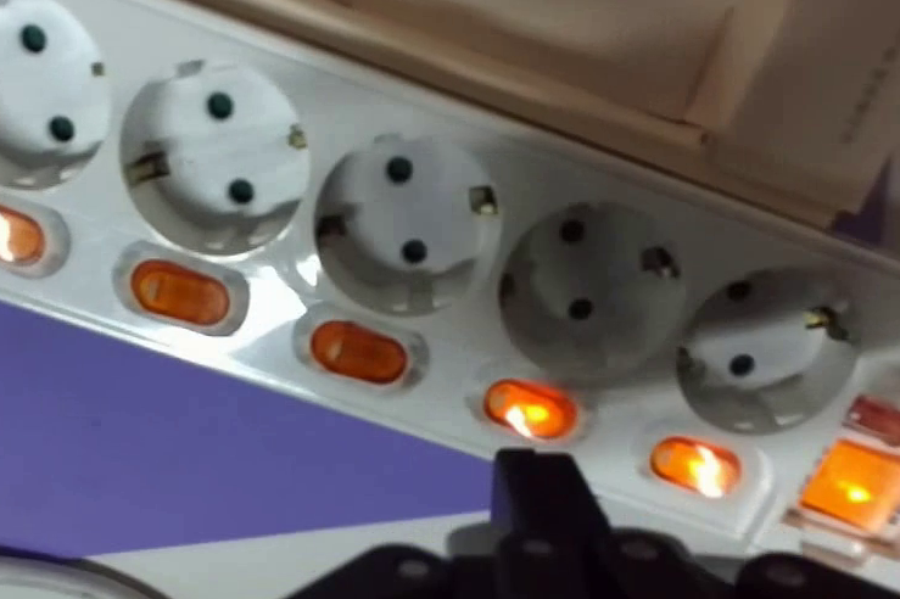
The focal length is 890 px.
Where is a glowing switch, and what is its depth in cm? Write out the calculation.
Location: (531, 408)
Opposite edges: (484, 394), (579, 425)
Apparent span = √((579 − 484)² + (425 − 394)²) = 100 px
Real span ≈ 2.3 cm
Distance = focal length × real span ÷ apparent span = 890 × 2.3 ÷ 100 = 20.5 cm
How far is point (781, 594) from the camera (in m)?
0.117
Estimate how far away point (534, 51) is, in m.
0.206
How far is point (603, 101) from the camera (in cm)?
20.5
